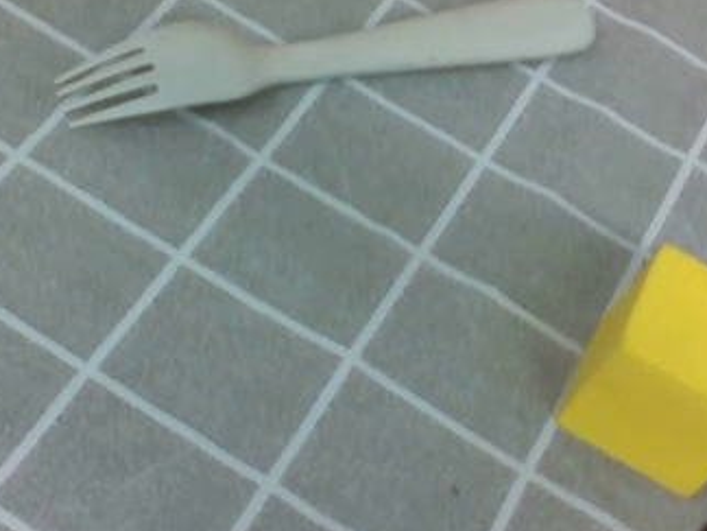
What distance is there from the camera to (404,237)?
335 millimetres

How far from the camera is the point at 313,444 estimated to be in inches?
11.68

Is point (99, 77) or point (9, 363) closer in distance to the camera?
point (9, 363)

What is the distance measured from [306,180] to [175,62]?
0.045m

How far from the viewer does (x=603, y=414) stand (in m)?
0.308

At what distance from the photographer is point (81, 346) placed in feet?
0.966

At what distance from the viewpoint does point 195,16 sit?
1.172 feet

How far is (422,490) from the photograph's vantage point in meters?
0.298

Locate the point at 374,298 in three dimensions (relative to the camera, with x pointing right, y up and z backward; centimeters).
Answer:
(0.5, -0.8, -32.2)

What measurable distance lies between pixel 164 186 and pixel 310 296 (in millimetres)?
46

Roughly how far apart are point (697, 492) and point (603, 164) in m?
0.095

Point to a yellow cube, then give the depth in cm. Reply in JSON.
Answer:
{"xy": [681, 368], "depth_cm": 29.1}

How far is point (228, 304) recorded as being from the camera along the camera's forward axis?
31.0cm

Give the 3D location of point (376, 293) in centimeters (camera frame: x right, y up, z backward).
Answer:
(0.6, -0.7, -32.3)

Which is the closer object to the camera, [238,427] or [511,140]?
[238,427]

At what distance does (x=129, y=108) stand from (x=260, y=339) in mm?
68

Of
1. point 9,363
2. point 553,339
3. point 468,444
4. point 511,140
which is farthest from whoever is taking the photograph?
point 511,140

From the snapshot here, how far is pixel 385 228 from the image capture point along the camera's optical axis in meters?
0.334
